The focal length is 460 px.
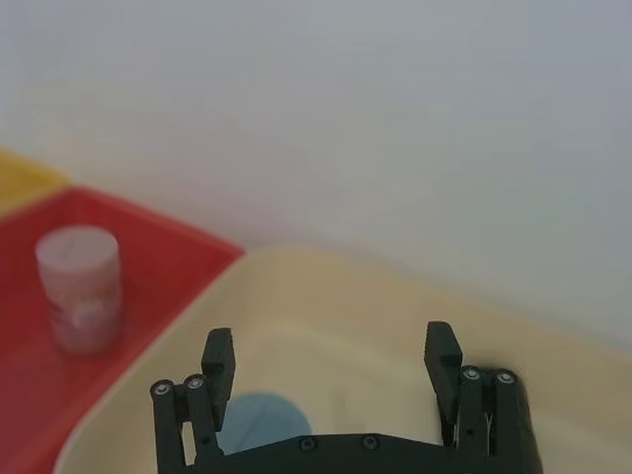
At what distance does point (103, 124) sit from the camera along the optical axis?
0.421 m

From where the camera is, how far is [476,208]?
31.9 cm

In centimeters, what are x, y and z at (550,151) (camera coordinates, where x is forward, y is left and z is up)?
(27.8, -14.0, 5.1)

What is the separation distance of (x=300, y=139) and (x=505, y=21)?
15.6 cm

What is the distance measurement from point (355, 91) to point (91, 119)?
26.3cm

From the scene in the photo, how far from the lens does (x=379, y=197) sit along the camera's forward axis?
1.133 ft

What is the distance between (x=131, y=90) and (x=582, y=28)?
1.088 ft

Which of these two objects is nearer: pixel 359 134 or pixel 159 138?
pixel 359 134

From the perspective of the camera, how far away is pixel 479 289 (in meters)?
0.347

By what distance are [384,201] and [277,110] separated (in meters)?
0.104

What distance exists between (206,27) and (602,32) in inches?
9.74

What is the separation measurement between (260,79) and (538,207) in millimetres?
211

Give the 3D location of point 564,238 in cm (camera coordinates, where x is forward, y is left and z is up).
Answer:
(30.3, -16.2, -0.1)

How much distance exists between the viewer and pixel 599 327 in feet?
1.055

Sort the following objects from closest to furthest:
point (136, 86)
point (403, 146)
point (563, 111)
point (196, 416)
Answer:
point (196, 416), point (563, 111), point (403, 146), point (136, 86)

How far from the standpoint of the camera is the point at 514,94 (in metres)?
0.269

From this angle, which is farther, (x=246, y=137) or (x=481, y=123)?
(x=246, y=137)

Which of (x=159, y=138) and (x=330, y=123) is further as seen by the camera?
(x=159, y=138)

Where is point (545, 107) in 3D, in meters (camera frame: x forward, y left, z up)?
(0.265, -0.132, 0.074)

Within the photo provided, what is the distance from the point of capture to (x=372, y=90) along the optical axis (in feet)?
0.996

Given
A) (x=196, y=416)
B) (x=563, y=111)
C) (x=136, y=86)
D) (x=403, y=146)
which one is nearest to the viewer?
(x=196, y=416)

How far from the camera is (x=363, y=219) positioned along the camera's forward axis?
36.2 centimetres

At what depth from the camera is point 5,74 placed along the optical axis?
0.433m
